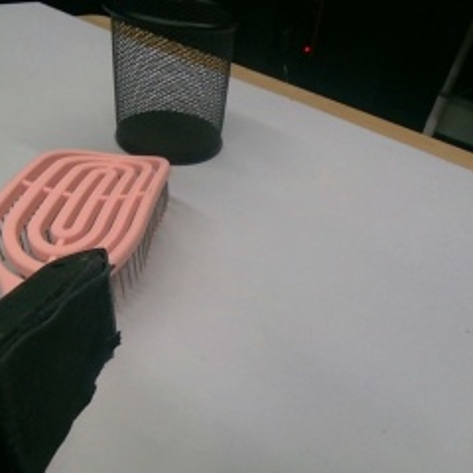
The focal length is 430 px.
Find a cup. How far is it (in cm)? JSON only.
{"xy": [172, 81], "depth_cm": 27.9}
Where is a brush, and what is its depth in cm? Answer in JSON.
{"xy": [77, 209], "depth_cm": 20.5}
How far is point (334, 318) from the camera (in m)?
0.222
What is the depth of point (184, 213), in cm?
27.0
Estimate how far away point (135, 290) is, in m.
0.213
